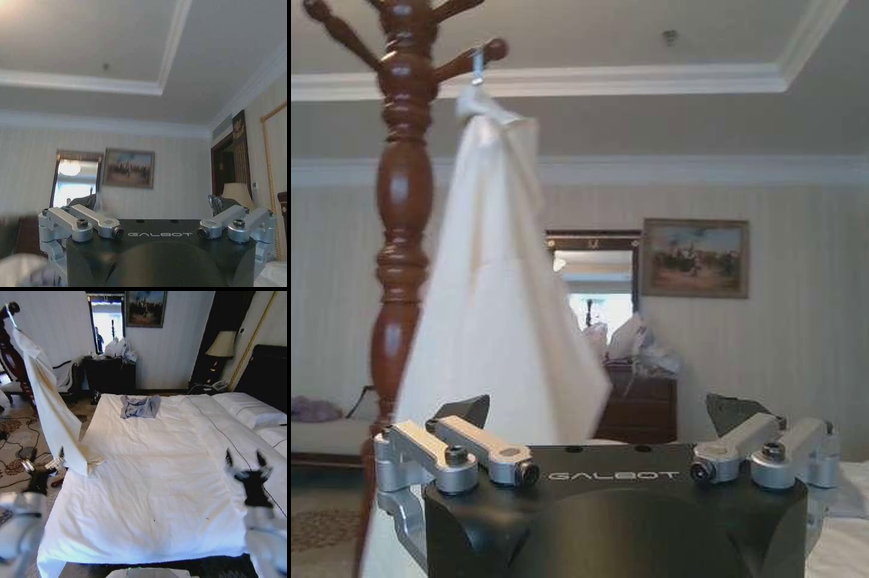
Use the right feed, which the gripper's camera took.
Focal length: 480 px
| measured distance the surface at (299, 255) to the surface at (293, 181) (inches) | 25.7 |
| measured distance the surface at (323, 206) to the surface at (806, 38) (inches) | 144.6 |
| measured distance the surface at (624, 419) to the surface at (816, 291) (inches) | 70.8 |
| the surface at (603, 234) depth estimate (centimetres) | 369.1 |
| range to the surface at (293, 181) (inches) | 155.9 |
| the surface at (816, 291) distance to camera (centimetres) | 361.1 |
